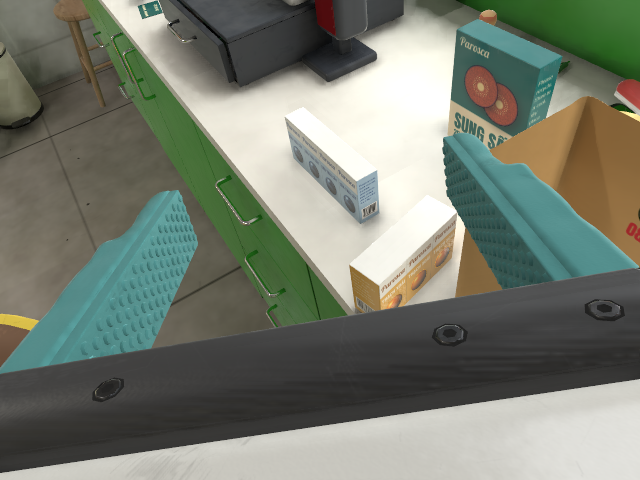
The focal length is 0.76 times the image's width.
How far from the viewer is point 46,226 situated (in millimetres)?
2053

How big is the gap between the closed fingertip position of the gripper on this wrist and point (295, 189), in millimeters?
587

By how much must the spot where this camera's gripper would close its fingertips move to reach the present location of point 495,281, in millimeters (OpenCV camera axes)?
(172, 58, 291)

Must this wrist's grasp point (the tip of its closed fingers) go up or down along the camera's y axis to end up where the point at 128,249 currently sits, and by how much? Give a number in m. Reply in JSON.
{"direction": "down", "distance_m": 0.020}

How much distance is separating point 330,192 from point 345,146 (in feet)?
0.275

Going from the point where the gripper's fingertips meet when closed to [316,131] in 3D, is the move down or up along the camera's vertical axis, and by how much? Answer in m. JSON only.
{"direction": "up", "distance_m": 0.141}

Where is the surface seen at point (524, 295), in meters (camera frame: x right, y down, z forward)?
(0.030, 0.008, 0.072)

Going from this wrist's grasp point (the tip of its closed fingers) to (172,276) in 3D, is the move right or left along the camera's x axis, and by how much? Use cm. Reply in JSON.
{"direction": "left", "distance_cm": 4.7}

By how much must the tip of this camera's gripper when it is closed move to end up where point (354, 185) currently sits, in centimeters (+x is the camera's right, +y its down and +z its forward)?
(4.8, -5.4, 46.5)

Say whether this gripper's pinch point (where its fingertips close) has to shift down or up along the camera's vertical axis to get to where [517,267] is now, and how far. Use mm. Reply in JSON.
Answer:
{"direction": "down", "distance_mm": 24}

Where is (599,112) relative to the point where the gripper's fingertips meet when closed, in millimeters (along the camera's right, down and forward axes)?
(256, -98, 262)

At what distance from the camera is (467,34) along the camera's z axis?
2.152ft

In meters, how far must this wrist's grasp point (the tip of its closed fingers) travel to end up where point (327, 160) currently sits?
0.512

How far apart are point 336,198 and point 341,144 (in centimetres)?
8.4

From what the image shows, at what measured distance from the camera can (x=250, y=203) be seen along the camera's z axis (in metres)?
0.959

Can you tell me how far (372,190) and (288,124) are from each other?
7.19 inches

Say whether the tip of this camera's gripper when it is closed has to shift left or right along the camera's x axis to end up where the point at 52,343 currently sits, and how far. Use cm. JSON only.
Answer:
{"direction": "left", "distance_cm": 5.6}

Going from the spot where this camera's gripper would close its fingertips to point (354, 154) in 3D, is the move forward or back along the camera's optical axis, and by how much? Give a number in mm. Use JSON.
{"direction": "forward", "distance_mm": 488}

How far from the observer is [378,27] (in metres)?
1.059

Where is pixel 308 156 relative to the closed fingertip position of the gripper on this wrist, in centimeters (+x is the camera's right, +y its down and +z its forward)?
(-1.5, -10.9, 56.3)
